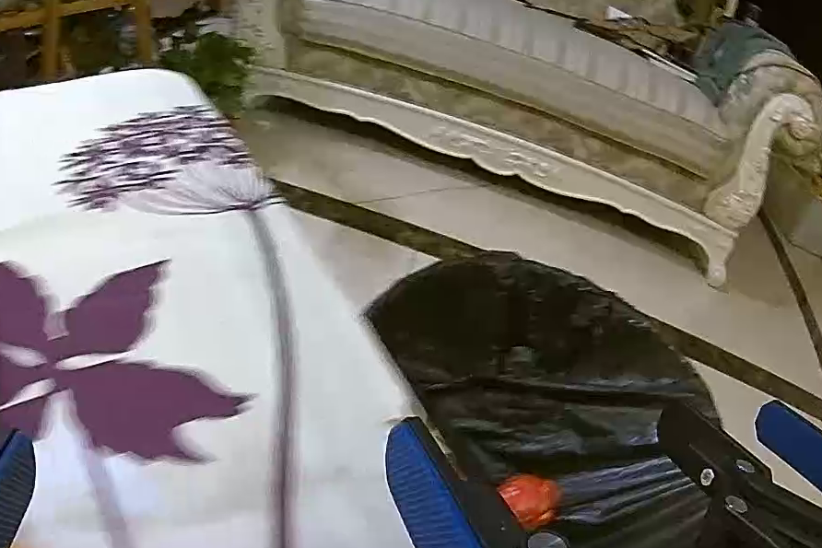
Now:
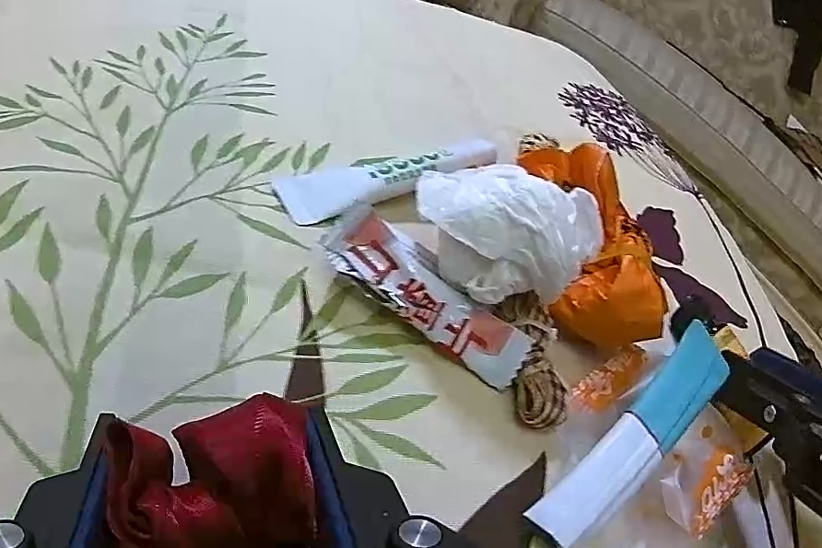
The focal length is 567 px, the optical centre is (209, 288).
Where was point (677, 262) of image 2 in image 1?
[128, 347]
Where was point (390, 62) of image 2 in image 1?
out of view
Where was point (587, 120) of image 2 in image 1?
[86, 176]
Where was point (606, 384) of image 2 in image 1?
out of view
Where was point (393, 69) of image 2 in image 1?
out of view
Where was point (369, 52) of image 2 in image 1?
out of view
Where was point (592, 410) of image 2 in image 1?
out of view
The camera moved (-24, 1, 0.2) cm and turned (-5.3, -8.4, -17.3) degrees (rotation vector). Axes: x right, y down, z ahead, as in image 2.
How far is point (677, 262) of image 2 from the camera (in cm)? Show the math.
Same point in image 1: (128, 347)
Lens distortion: too large to triangulate
Depth by eye ~ 21.1 cm
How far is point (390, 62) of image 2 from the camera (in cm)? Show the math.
Same point in image 1: out of view, so can't triangulate
Depth by eye ~ 29.1 cm
